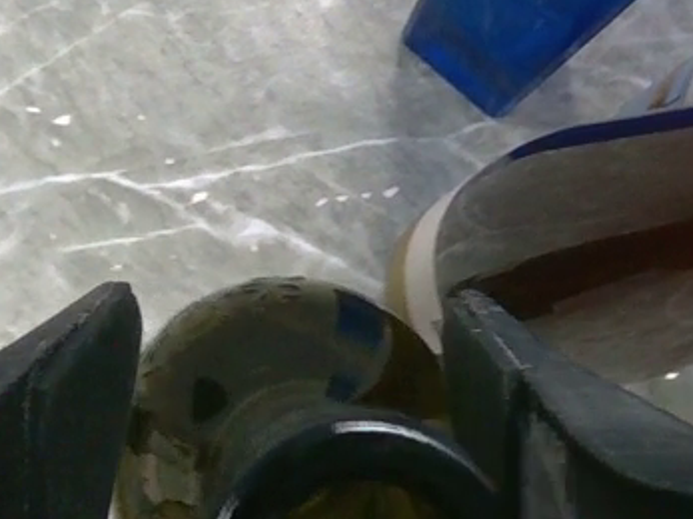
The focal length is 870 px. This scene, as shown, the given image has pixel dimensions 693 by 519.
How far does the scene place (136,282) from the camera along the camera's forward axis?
0.36 metres

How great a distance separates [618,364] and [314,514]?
0.442ft

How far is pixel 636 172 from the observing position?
0.18 metres

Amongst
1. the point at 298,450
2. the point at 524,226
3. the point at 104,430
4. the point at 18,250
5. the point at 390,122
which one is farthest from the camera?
the point at 390,122

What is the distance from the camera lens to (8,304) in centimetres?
35.4

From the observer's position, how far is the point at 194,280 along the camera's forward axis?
364 millimetres

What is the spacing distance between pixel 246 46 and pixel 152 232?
9.2 cm

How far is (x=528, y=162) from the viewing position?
0.23m

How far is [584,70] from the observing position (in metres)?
0.40

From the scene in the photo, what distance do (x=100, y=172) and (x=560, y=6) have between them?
0.656ft

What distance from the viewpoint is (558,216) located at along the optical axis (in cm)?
20.5

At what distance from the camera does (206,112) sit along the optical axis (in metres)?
0.37

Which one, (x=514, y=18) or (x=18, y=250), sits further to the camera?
(x=18, y=250)

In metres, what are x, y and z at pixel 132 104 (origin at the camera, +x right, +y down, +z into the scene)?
(-0.093, -0.067, 0.369)

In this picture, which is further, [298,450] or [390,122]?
[390,122]

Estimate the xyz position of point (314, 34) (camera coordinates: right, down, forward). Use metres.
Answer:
(-0.014, -0.101, 0.382)

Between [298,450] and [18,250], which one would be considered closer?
[298,450]

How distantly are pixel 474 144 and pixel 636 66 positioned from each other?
87mm

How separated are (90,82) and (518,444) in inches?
12.49

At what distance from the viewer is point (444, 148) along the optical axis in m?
0.39

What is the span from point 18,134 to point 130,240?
6.6cm

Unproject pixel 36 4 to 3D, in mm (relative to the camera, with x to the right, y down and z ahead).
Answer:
(-136, -111, 368)

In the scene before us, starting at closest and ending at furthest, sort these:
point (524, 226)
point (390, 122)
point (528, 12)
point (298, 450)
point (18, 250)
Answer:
point (298, 450) → point (524, 226) → point (528, 12) → point (18, 250) → point (390, 122)
